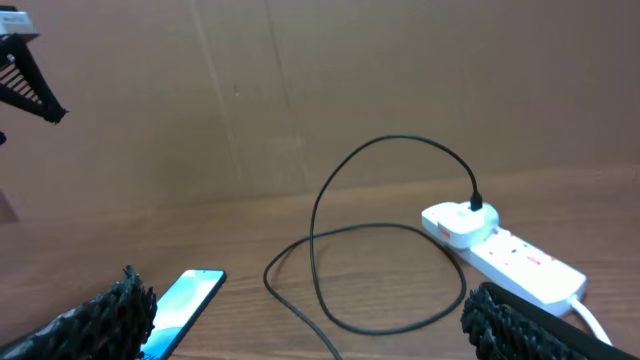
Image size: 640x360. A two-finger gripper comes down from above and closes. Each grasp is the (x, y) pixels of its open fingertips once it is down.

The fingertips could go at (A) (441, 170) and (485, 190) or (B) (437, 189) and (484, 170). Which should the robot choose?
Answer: A

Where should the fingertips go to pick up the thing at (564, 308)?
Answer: [[448, 165], [484, 195]]

